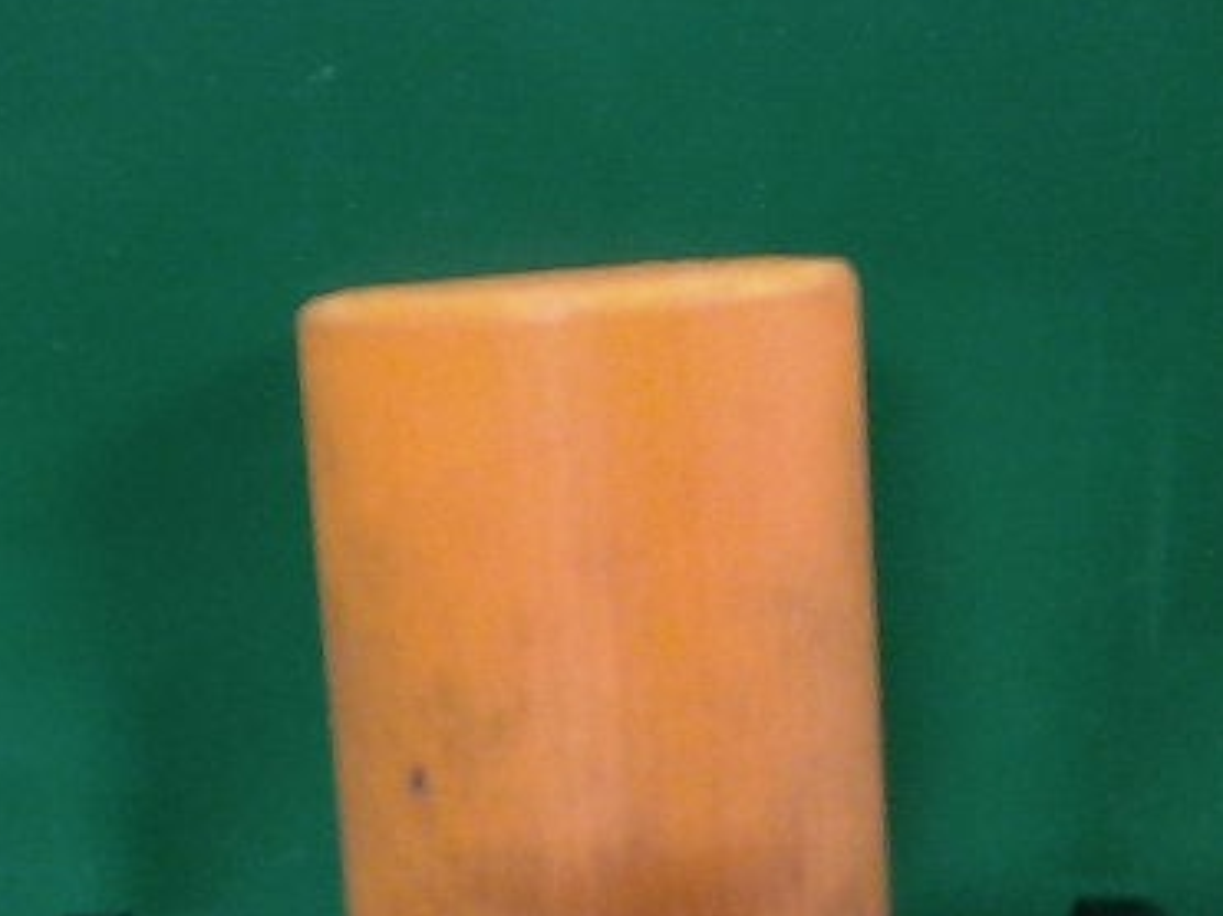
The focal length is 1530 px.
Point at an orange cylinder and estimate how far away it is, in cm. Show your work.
Position in the image: (595, 654)
Edge pixels: (334, 746), (880, 717)
Size in the image = sqrt((880 - 334)^2 + (746 - 717)^2) = 547 px
Real size ≈ 4.6 cm
Depth = focal length * real size / size in the image = 1530 * 4.6 / 547 = 12.9 cm
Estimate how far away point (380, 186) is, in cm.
14.2
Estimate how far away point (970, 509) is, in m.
0.147
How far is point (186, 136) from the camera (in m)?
0.140
